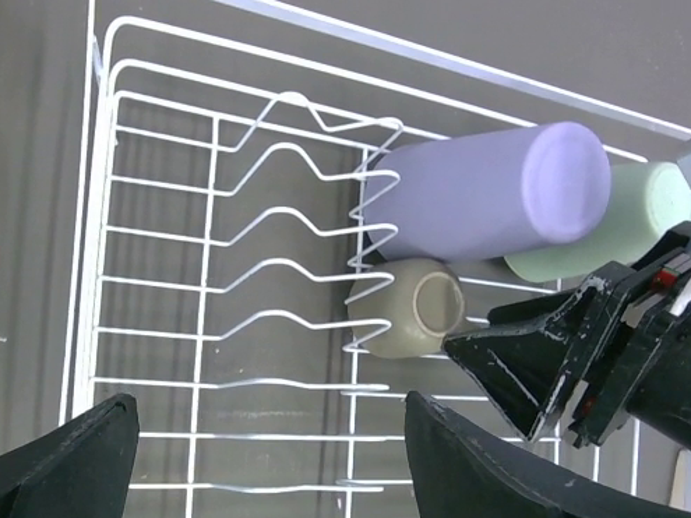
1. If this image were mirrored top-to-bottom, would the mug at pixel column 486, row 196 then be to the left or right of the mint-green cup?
Left
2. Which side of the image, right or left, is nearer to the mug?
Right
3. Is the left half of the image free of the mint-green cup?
Yes
